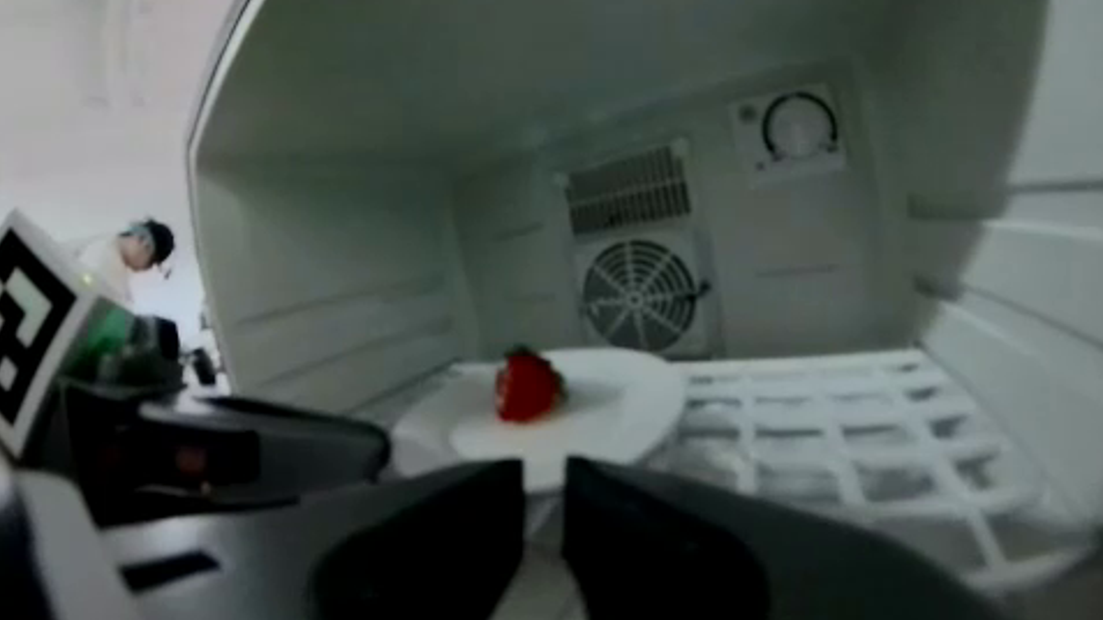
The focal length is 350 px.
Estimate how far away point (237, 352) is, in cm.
17.3
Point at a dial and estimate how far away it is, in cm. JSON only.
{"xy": [801, 130], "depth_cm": 17.6}
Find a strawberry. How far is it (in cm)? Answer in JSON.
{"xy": [528, 387], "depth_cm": 18.2}
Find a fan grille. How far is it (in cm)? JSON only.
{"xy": [637, 292], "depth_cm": 24.2}
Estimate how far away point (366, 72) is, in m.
0.137
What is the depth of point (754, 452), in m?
0.119
